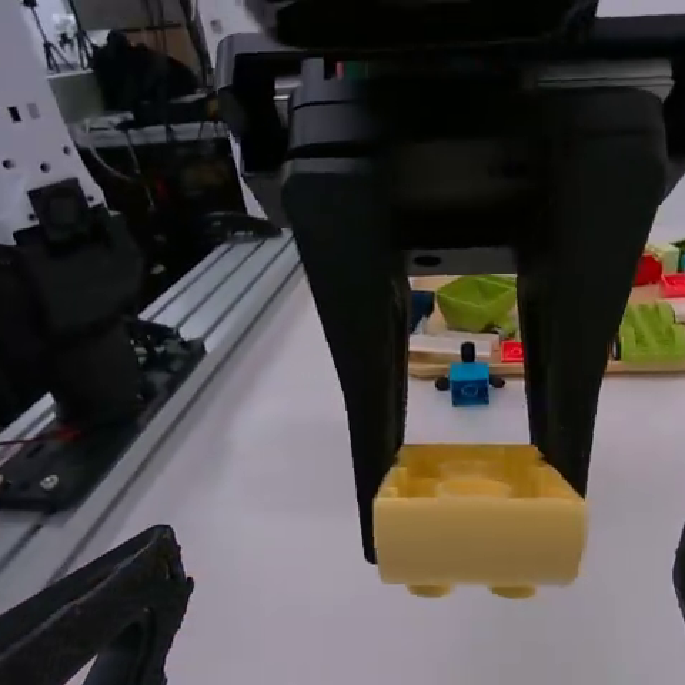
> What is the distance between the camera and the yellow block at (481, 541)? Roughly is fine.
Around 8 centimeters
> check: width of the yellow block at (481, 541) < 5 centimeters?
Yes
